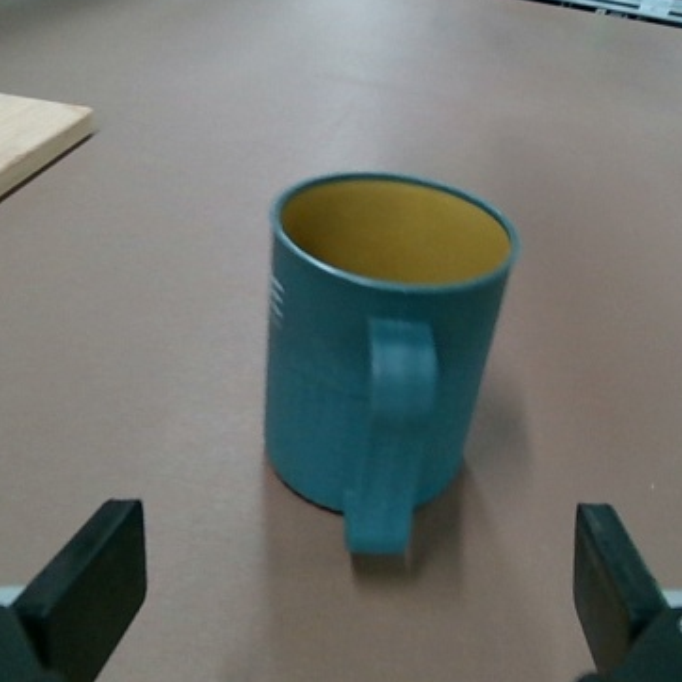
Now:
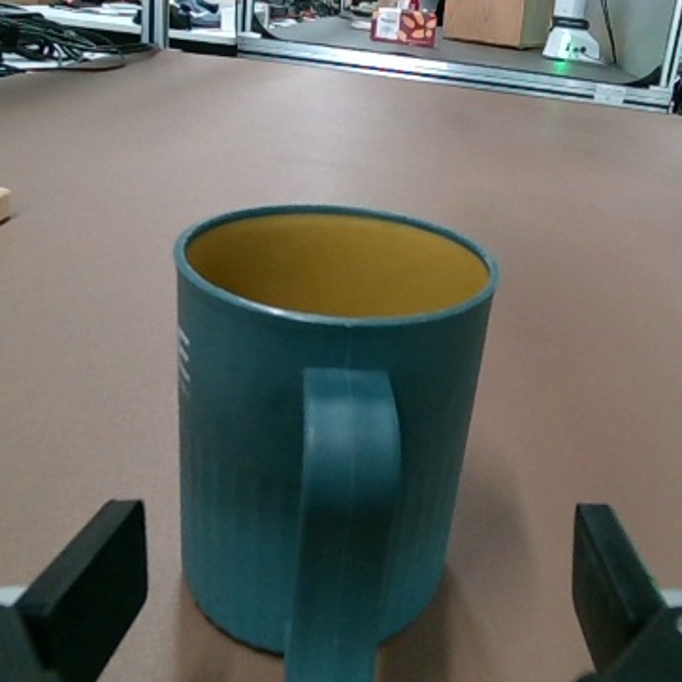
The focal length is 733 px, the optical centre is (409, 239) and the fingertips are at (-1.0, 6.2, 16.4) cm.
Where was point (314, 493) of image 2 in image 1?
[376, 408]
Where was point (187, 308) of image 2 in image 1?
[280, 263]
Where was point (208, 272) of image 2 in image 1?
[294, 233]
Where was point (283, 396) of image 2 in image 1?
[352, 335]
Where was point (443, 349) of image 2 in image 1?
[472, 301]
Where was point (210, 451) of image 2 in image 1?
[294, 367]
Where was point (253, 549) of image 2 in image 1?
[324, 438]
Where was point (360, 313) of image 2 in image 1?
[411, 278]
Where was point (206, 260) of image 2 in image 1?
[291, 221]
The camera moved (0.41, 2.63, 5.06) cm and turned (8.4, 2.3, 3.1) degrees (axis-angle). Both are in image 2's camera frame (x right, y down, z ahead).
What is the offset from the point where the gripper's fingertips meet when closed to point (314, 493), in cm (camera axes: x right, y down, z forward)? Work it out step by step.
In image 1: (376, 408)
Lens distortion: small
Without the rotation = (376, 408) rotated by (-8.4, -2.3, -3.1) degrees = (357, 529)
Shift in x = 357 − 314 = 43 px
Pixels from centre = 357 − 409 = -52 px
Depth = (focal length × move right − pixels from centre × move ahead) ÷ shift = (733 × 0.41 − (-52) × 5.06) ÷ 43 = (300.53 − (-263.12)) ÷ 43 = 563.65 ÷ 43 = 13.1 cm
Right of the camera = (x − centre x) × depth ÷ focal length = (314 − 409) × 13.1 ÷ 733 = -1.7 cm
Down from the camera = (y − centre y) × depth ÷ focal length = (493 − 239) × 13.1 ÷ 733 = 4.5 cm
From the fingertips = (right, down, depth) − fingertips = (-1.7, 4.5, 13.1) − (-1.0, 6.2, 16.4) = (-0.7, -1.7, -3.3) cm
Between the fingers? no
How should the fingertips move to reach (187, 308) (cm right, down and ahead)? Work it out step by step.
In image 1: (280, 263)
Lens distortion: small
Without the rotation = (280, 263) rotated by (-8.4, -2.3, -3.1) degrees = (251, 380)
Shift in y = 380 − 308 = 72 px
Pixels from centre = 380 − 239 = 141 px
Depth = (focal length × move down − pixels from centre × move ahead) ÷ shift = (733 × 2.63 − 141 × 5.06) ÷ 72 = (1927.79 − 713.46) ÷ 72 = 1214.33 ÷ 72 = 16.9 cm
Right of the camera = (x − centre x) × depth ÷ focal length = (187 − 409) × 16.9 ÷ 733 = -5.1 cm
Down from the camera = (y − centre y) × depth ÷ focal length = (308 − 239) × 16.9 ÷ 733 = 1.6 cm
From the fingertips = (right, down, depth) − fingertips = (-5.1, 1.6, 16.9) − (-1.0, 6.2, 16.4) = (-4.1, -4.6, 0.5) cm
Between the fingers? no
